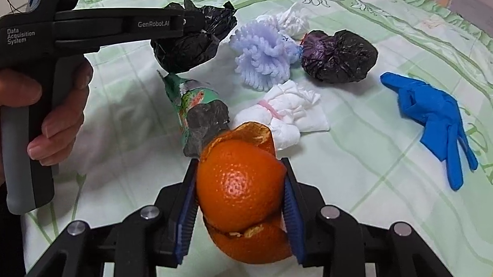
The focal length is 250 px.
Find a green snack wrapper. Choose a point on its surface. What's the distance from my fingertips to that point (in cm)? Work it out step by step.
Where the fingertips would meet: pixel (243, 170), depth ≈ 12.9 cm
Green snack wrapper: pixel (194, 106), depth ≈ 17.2 cm
Forward = object depth − fingertip depth = 17.2 − 12.9 = 4.3 cm
Right of the fingertips ≈ -3.3 cm
Down from the fingertips ≈ -3.3 cm
Distance = √(forward² + right² + down²) = √(4.3² + (-3.3)² + (-3.3)²) = 6.3 cm
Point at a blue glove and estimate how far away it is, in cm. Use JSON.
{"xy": [430, 118], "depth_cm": 20.2}
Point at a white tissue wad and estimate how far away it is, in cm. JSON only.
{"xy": [288, 114], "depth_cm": 19.7}
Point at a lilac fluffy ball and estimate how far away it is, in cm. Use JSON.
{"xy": [263, 59], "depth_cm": 24.8}
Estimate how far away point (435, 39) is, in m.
0.378
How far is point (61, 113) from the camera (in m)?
0.132
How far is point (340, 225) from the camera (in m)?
0.066
